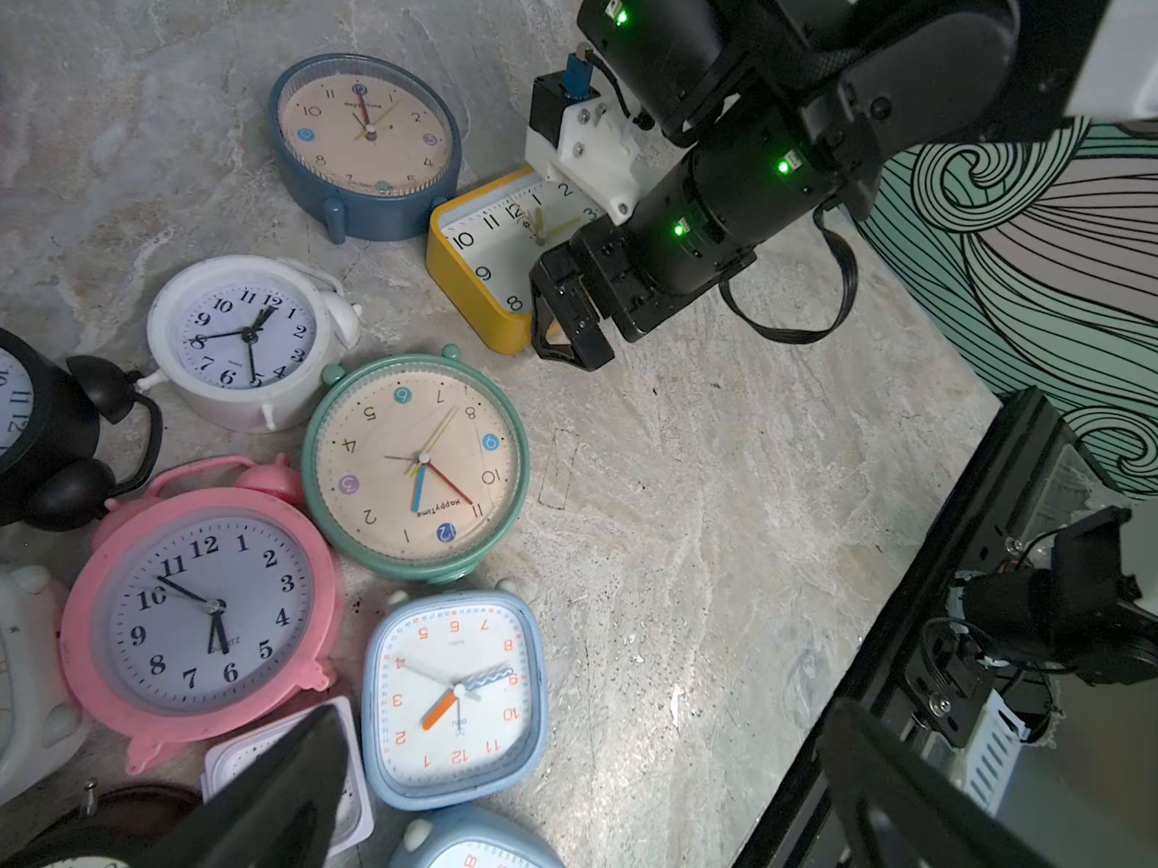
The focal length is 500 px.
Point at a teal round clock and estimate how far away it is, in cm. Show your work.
Pixel: (415, 464)
Edges: (396, 356), (437, 582)
Span in pixels = √((437 − 396)² + (582 − 356)²) = 230 px
Actual span ≈ 12.6 cm
Distance = focal length × actual span / span in pixels = 500 × 12.6 / 230 = 27.4 cm
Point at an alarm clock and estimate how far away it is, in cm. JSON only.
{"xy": [204, 608], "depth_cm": 23.4}
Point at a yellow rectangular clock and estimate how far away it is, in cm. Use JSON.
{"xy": [489, 231], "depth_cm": 34.5}
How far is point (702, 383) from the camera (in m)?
0.412
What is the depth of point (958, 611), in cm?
39.1
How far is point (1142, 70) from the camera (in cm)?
13.7
